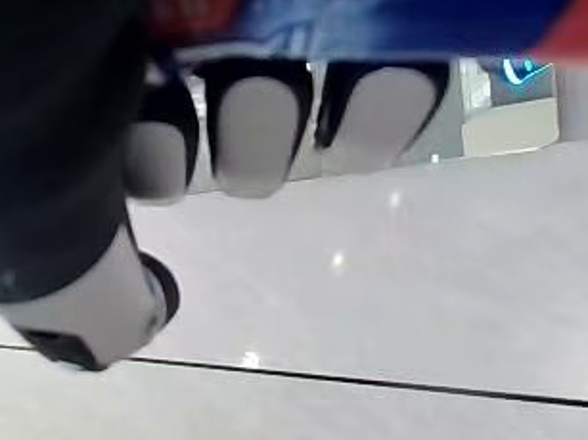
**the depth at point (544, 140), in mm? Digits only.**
396

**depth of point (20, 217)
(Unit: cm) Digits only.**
6.2

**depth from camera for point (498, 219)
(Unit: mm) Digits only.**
433

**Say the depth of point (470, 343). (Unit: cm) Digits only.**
48.0

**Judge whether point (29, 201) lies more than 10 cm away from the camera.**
no

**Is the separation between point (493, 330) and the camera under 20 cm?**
no

